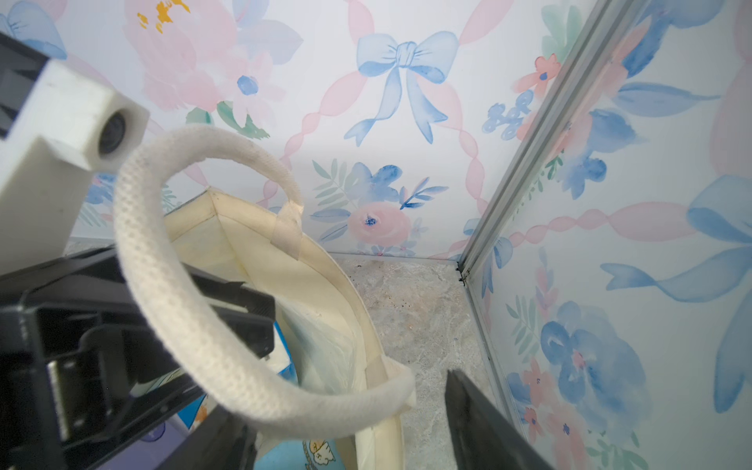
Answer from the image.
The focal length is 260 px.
- the bag near [228, 237] approach-axis distance ahead of gripper: 8.5 inches.
- the bag near [228, 237] sideways distance from gripper: 6.2 inches to the left.
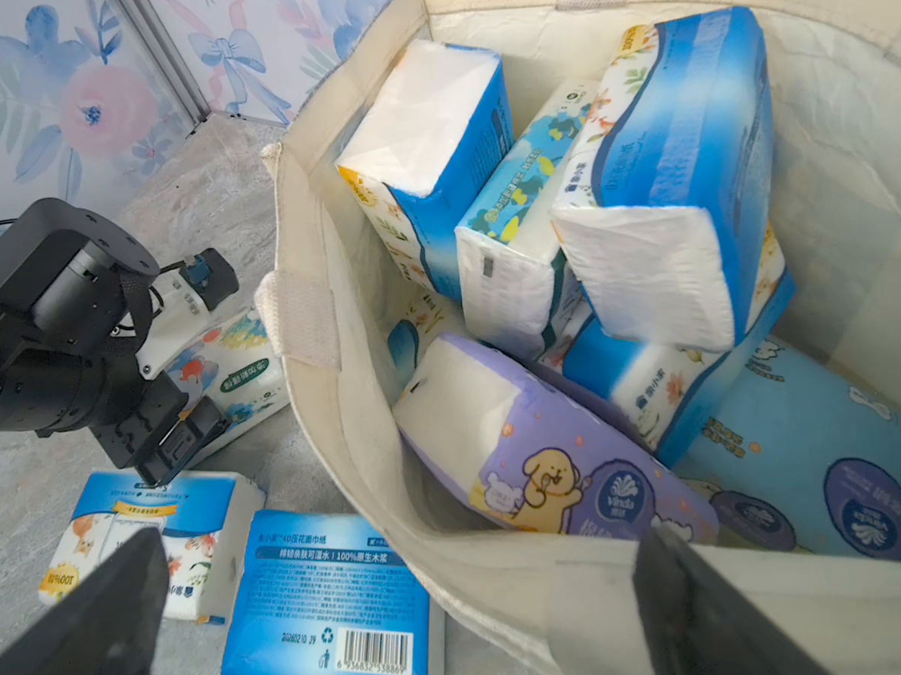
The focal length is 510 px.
- the blue-and-white tissue pack near [517, 280] approach-axis distance ahead of gripper: 6.9 inches.
- the blue-and-white tissue pack near [517, 280] sideways distance from gripper: 2.1 inches to the right.
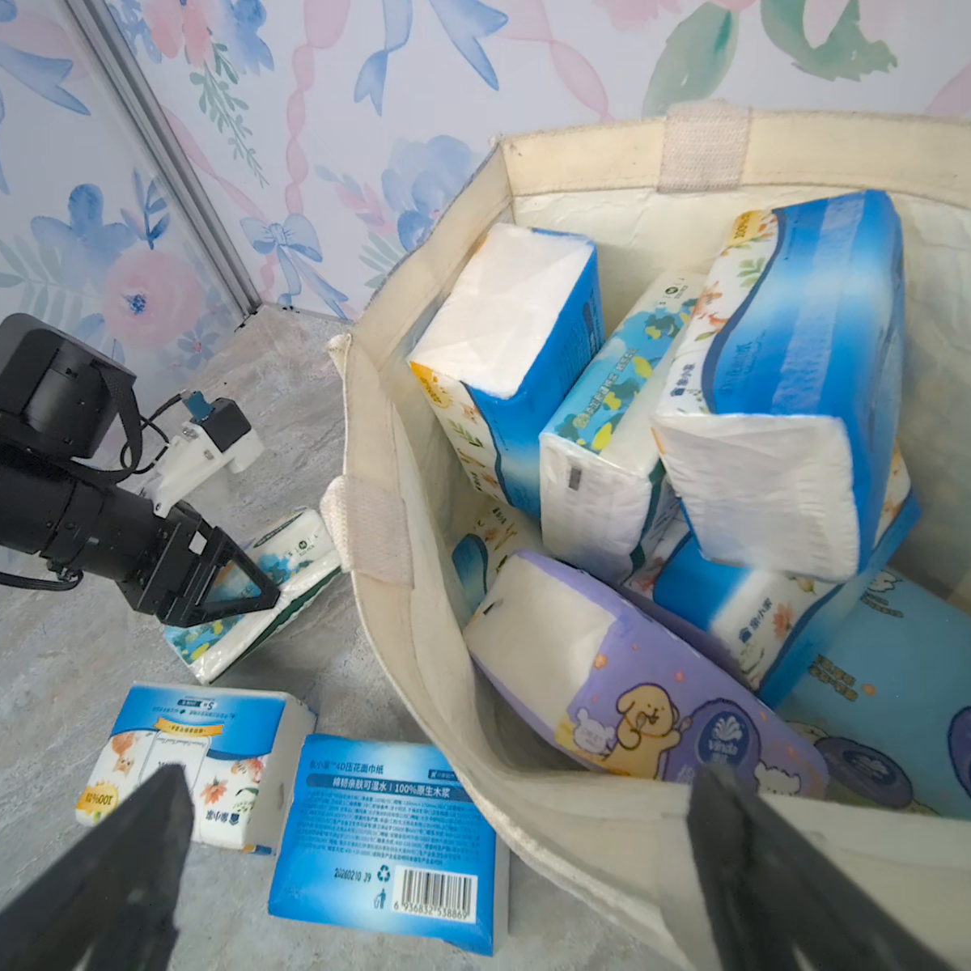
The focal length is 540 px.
- the blue-and-white tissue pack near [774, 419] approach-axis distance ahead of gripper: 4.6 inches.
- the white-and-blue pack near [392, 861] sideways distance from gripper: 1.4 inches to the left.
